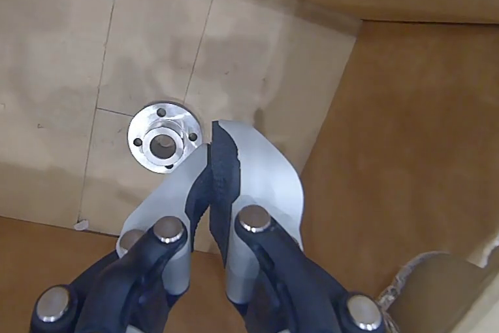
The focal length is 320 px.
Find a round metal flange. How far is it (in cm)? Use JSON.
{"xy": [164, 133], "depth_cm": 22.6}
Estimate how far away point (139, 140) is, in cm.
23.6
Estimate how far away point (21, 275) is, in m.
0.212
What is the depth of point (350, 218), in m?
0.194
